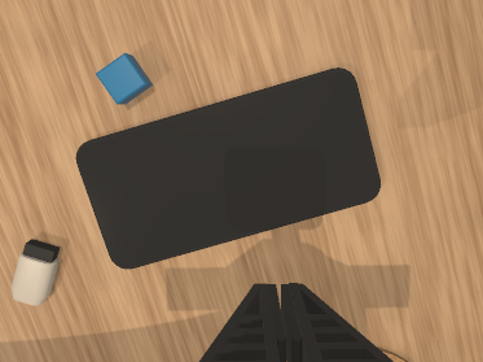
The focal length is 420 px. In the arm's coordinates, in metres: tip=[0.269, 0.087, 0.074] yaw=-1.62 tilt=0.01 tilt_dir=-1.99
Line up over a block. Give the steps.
Block: at (124, 79)
Going straight down, the gripper lands at: (258, 207)
Gap right in the image ≈ -0.068 m
Gap up in the image ≈ 0.071 m
Image right, in the arm's axes = (cos(yaw), sin(yaw)) = (cos(-1.62), sin(-1.62)) = (-0.049, -0.999)
Image up, in the arm's axes = (-sin(yaw), cos(yaw)) = (0.999, -0.049)
Move = gap right × image right + gap up × image up = -0.068 × (-0.049, -0.999) + 0.071 × (0.999, -0.049) = (0.074, 0.064) m
Target = tip + move = (0.269, 0.087) + (0.074, 0.064) = (0.343, 0.151) m
Length of the move = √(0.074² + 0.064²) = 0.098 m
Lined up before the move (within 0.02 m)? 0.098 ≥ 0.02, so no
